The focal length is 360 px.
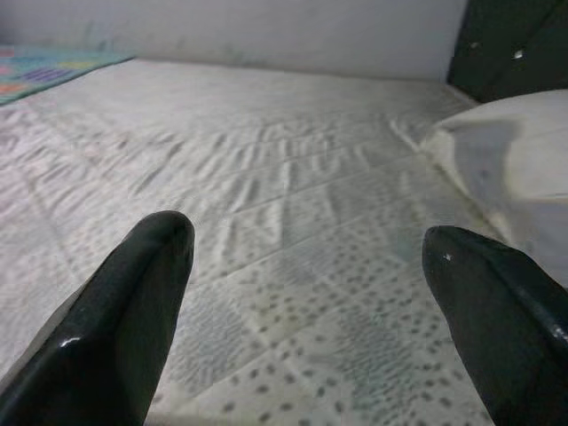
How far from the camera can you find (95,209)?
47.9cm

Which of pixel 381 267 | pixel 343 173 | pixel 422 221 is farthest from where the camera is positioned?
pixel 343 173

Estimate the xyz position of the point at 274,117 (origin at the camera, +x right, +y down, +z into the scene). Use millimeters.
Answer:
(-33, -229, 875)

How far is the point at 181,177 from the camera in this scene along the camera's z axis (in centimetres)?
57.3

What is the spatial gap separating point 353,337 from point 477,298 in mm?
270

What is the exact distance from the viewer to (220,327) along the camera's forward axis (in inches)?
12.85

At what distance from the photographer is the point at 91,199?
499 millimetres

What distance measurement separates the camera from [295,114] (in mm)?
917

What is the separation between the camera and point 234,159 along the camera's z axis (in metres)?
0.650

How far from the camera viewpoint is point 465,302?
8.1cm

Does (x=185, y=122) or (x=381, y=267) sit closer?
(x=381, y=267)

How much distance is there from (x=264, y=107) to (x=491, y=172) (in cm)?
60.0

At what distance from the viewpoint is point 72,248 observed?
40.4 centimetres

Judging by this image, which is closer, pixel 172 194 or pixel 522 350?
pixel 522 350

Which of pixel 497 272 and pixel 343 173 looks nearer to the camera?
pixel 497 272

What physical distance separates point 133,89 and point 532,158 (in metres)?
0.985

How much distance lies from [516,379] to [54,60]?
1.533 metres

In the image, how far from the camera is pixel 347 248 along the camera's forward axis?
446 millimetres

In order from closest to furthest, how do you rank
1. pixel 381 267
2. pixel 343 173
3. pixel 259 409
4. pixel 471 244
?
pixel 471 244, pixel 259 409, pixel 381 267, pixel 343 173

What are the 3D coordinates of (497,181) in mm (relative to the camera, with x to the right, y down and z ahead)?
(282, -42, 487)

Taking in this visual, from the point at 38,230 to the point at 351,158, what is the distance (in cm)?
51.6

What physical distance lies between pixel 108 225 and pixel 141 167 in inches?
6.88

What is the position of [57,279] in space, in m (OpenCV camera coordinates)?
(-0.232, 0.067, 0.362)
